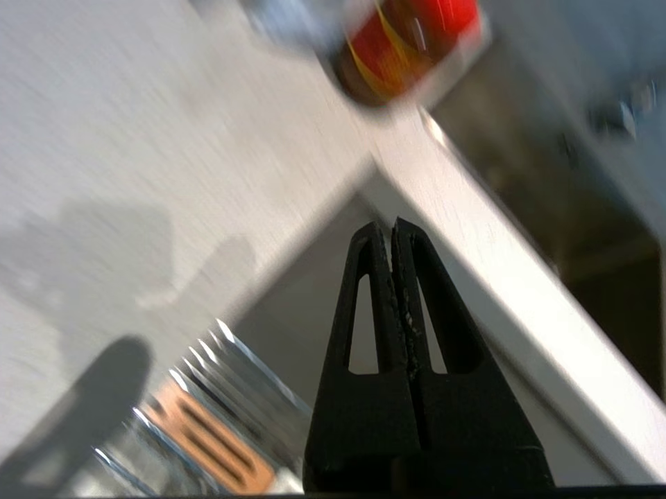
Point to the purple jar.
Can't see any purple jar.
dist the red-labelled jar at (409, 42) to the spot at (177, 332)? Use inches.
11.5 inches.
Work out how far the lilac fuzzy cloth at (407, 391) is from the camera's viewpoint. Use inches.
Not in frame.
Give the depth of the spot at (101, 350) relative to the camera. Use inches.
9.2 inches.
